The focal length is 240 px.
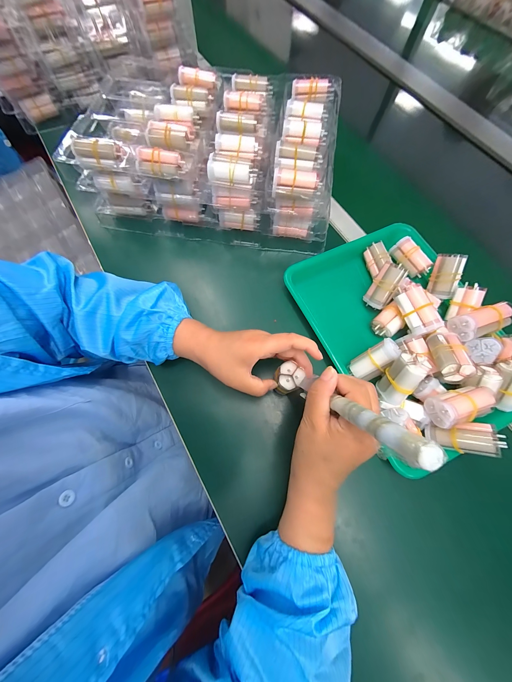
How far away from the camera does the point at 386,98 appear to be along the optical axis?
1.087m

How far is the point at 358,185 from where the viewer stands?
1.600m

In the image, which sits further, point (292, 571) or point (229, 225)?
point (229, 225)

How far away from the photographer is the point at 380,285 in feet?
1.155

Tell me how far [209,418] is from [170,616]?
0.191m

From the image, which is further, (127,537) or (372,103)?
(372,103)

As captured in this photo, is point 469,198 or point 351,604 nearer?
point 351,604

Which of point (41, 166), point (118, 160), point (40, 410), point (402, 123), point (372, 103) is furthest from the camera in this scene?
point (402, 123)

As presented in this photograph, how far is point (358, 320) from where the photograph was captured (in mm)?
383

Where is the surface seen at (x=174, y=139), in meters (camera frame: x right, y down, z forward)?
(-0.127, -0.313, 0.365)

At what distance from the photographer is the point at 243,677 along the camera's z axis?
0.641 ft

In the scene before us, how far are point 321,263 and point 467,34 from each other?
1249 millimetres

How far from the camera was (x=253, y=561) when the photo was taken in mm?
246

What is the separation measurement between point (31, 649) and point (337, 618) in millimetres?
216

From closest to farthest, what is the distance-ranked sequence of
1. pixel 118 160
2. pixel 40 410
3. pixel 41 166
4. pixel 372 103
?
pixel 40 410 → pixel 118 160 → pixel 41 166 → pixel 372 103

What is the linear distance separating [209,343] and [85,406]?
14.6 cm

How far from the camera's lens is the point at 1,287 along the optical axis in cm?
24.2

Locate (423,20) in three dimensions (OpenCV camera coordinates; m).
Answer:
(0.624, -1.200, 0.879)

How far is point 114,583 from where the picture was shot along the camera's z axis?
0.586 feet

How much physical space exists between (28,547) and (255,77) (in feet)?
2.225

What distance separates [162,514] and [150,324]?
8.81 inches

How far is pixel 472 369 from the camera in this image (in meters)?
0.277

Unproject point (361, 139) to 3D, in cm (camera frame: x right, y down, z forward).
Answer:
(62.2, -119.0, 138.8)
